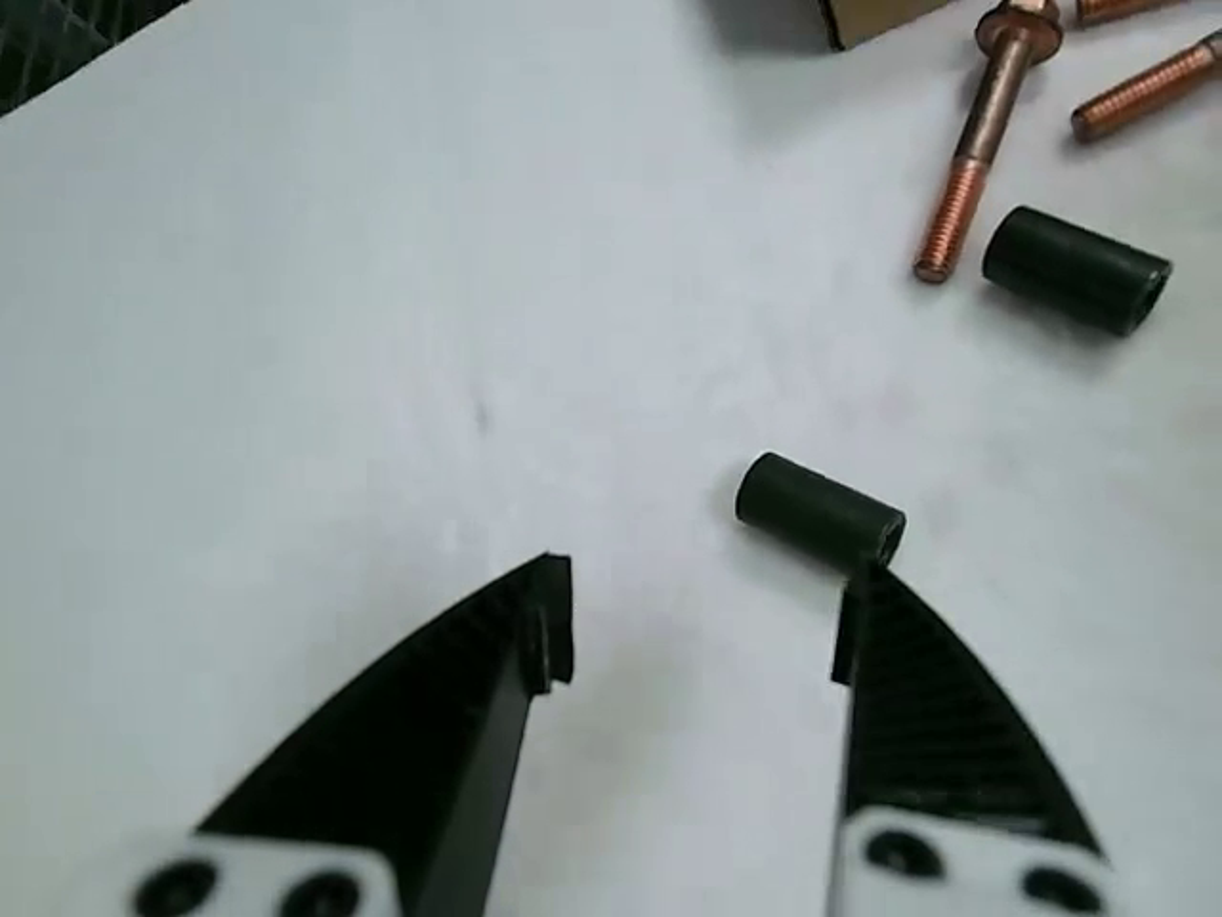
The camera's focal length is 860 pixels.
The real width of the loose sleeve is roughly 0.7 in.
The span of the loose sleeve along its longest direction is 1.4 in.
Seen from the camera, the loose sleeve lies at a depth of 7.2 in.
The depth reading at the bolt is 8.2 in.
